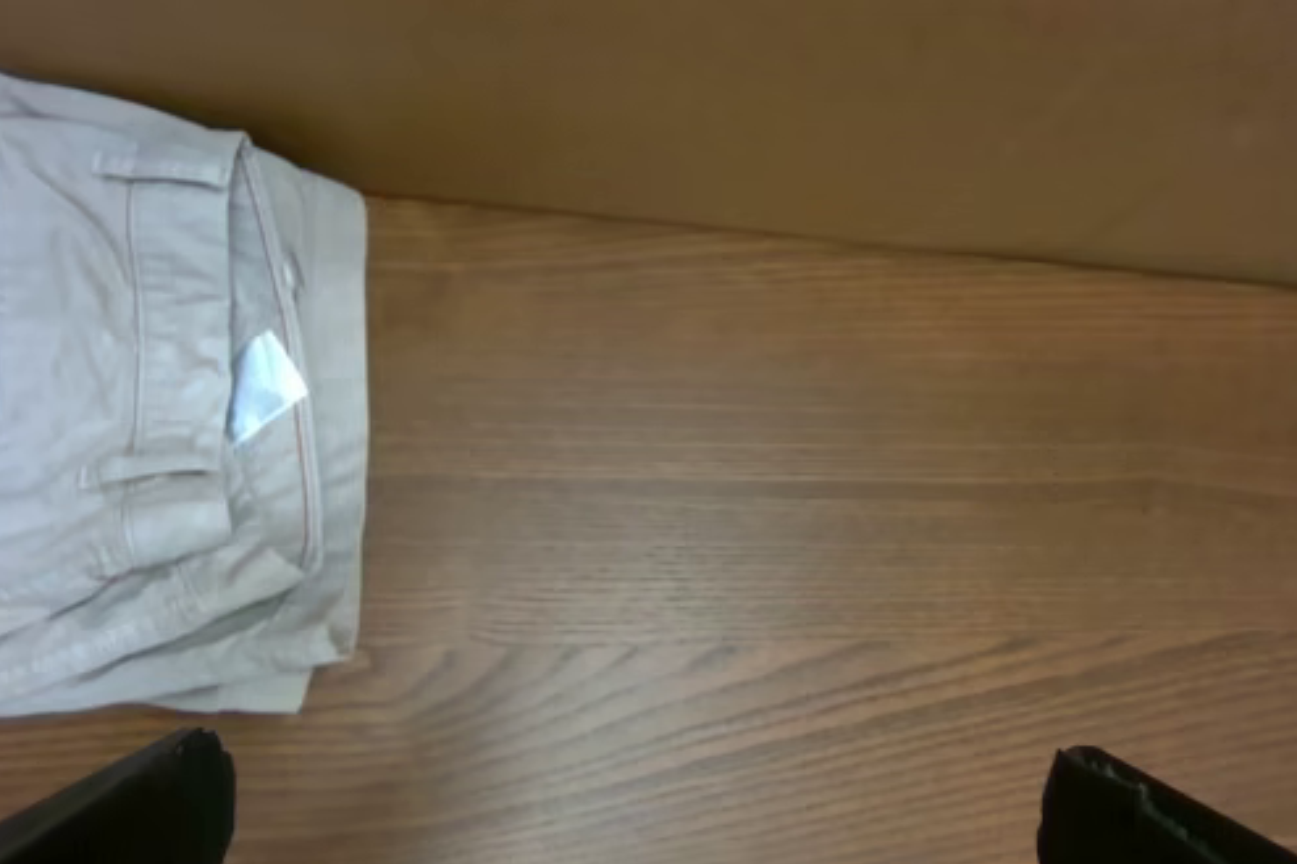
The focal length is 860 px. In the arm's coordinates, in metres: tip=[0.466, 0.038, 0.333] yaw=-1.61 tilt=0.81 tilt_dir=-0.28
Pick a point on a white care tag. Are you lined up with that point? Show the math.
White care tag: pixel (266, 376)
Where the gripper would land if it went straight down: (464, 764)
Gap right in the image ≈ -0.107 m
Gap up in the image ≈ 0.169 m
Image right, in the arm's axes = (cos(yaw), sin(yaw)) = (cos(-1.61), sin(-1.61)) = (-0.039, -0.999)
Image up, in the arm's axes = (-sin(yaw), cos(yaw)) = (0.999, -0.039)
Move = gap right · image right + gap up · image up = -0.107 · (-0.039, -0.999) + 0.169 · (0.999, -0.039) = (0.173, 0.100) m
Goal = tip + move = (0.466, 0.038) + (0.173, 0.100) = (0.639, 0.138) m
Length of the move = √(0.173² + 0.100²) = 0.200 m
Lined up (within 0.02 m)? 0.200 ≥ 0.02, so no
